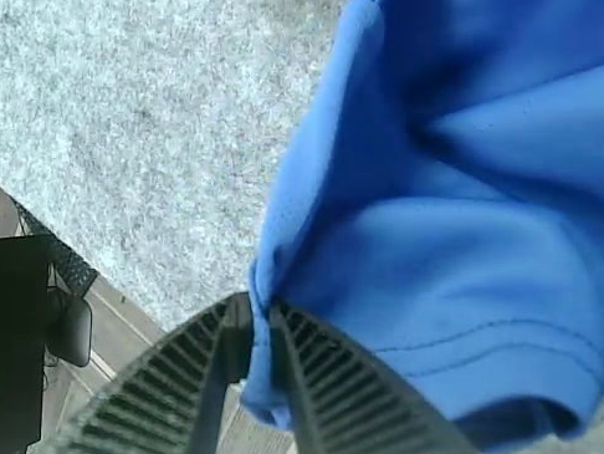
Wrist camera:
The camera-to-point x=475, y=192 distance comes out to 14.5 cm.
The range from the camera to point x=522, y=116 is 13.2 cm.
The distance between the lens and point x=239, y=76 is 20.0 cm.
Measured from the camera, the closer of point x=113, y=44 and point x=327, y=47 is point x=327, y=47.
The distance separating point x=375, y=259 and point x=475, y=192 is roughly 3.1 cm.
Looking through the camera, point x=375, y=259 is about 14.4 cm away.
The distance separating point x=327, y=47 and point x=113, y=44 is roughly 10.3 cm.
